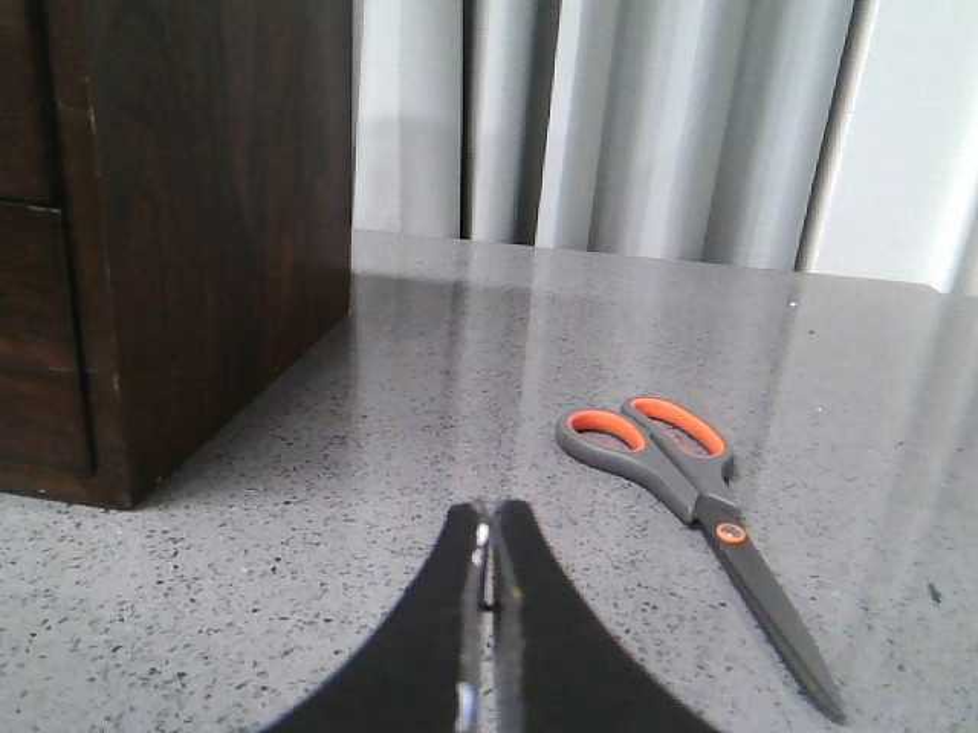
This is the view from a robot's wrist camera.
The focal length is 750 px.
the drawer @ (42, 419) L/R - left
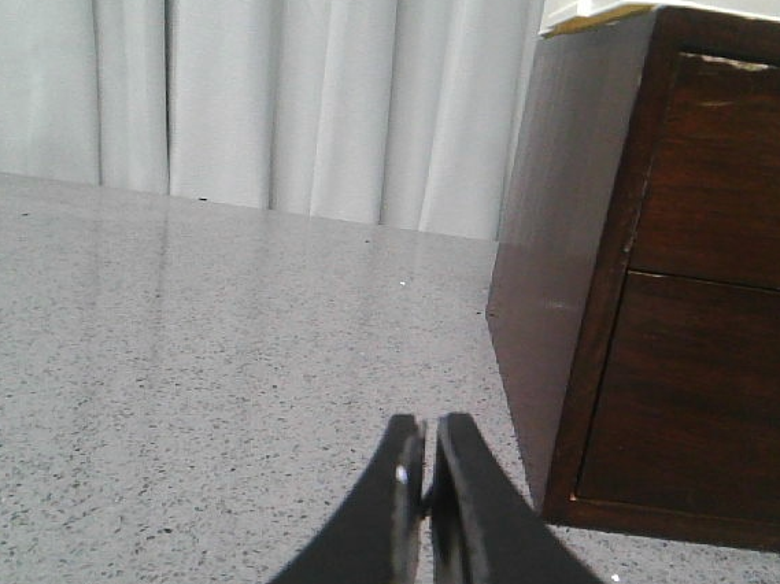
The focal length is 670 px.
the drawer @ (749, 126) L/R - right
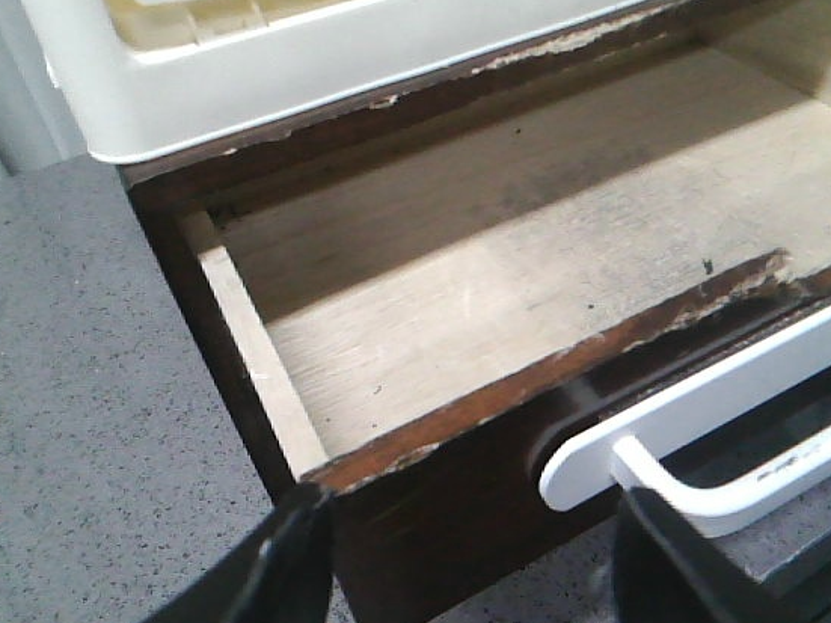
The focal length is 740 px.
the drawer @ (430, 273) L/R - left
